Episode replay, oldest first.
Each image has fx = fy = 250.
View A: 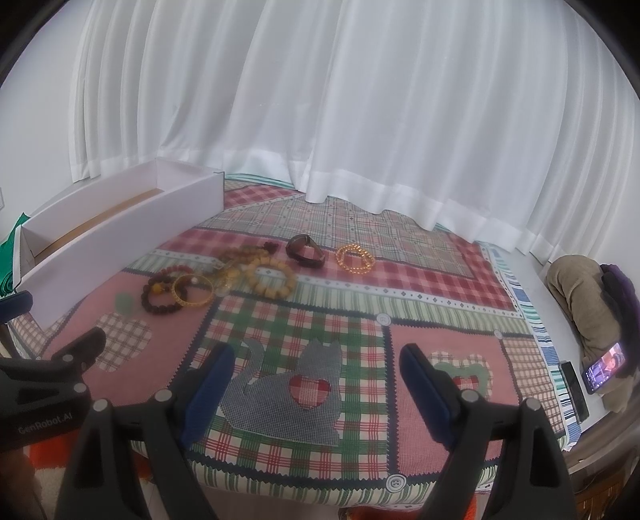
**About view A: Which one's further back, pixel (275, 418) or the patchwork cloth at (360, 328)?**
patchwork cloth at (360, 328)

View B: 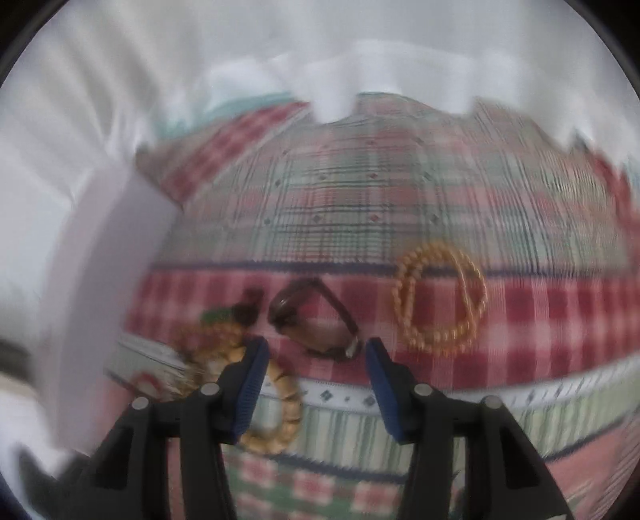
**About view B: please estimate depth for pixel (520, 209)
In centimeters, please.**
17.1

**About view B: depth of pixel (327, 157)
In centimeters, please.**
25.4

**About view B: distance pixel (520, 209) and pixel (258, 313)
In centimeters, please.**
27.1

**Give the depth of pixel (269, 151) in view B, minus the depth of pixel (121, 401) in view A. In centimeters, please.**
10.3

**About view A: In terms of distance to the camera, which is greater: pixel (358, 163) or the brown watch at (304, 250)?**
pixel (358, 163)

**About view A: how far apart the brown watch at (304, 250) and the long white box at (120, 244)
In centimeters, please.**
34.5

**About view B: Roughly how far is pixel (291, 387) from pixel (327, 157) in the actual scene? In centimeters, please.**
23.6

